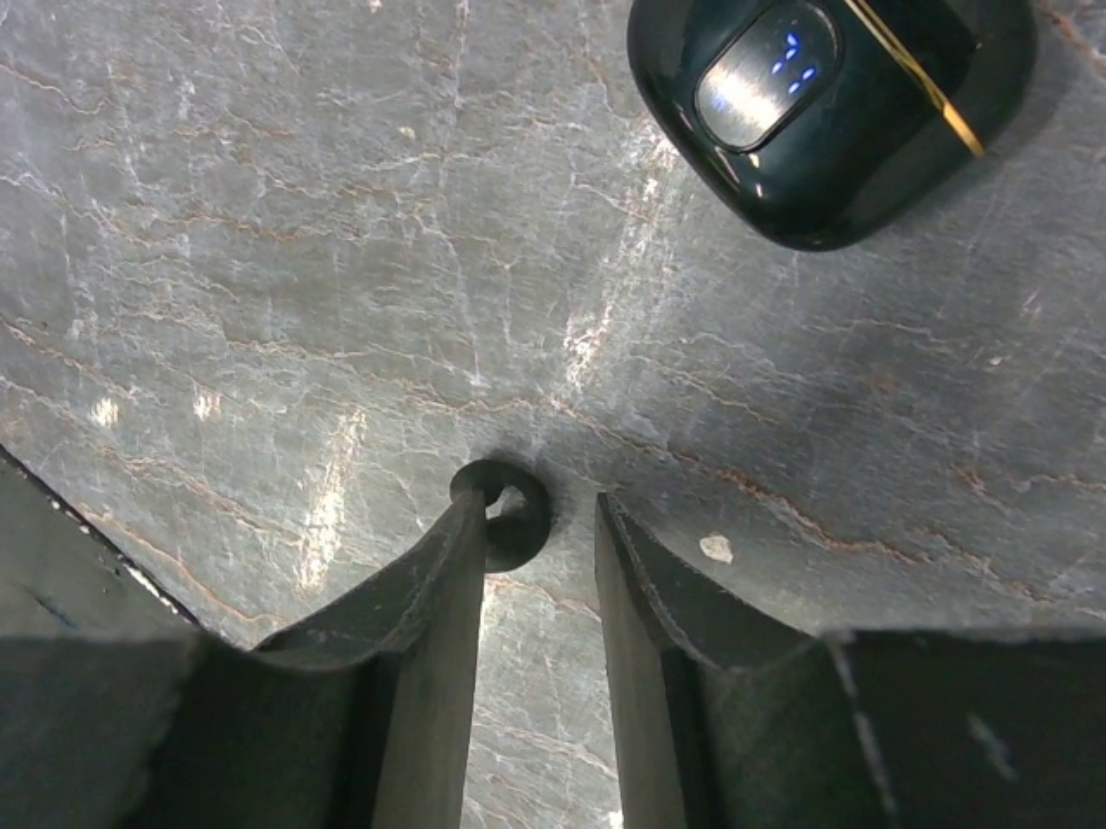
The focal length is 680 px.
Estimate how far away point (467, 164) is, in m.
0.143
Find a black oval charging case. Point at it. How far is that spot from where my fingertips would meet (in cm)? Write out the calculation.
Where the fingertips would meet: pixel (541, 510), depth ≈ 14.9 cm
Black oval charging case: pixel (819, 113), depth ≈ 9.1 cm
Ahead = object depth − fingertip depth = 9.1 − 14.9 = -5.8 cm
Right of the fingertips ≈ 3.9 cm
Down from the fingertips ≈ -6.2 cm
Straight-line distance = √(ahead² + right² + down²) = √((-5.8)² + 3.9² + (-6.2)²) = 9.3 cm
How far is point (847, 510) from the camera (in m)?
0.128
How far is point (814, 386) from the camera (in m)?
0.124
